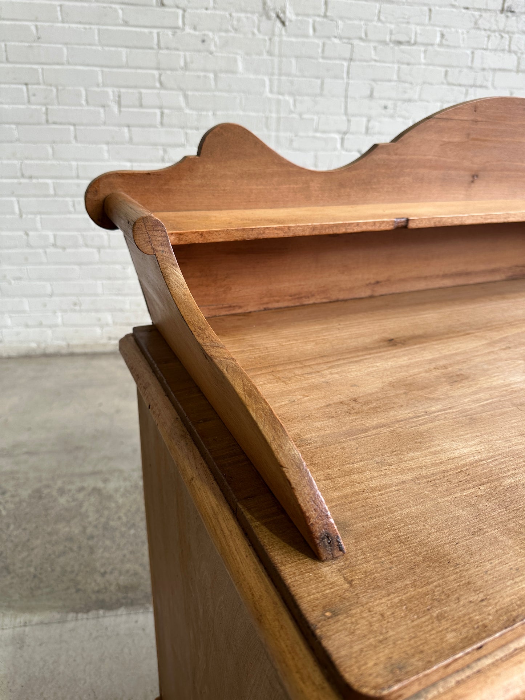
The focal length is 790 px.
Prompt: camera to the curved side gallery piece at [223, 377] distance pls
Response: 53.3cm

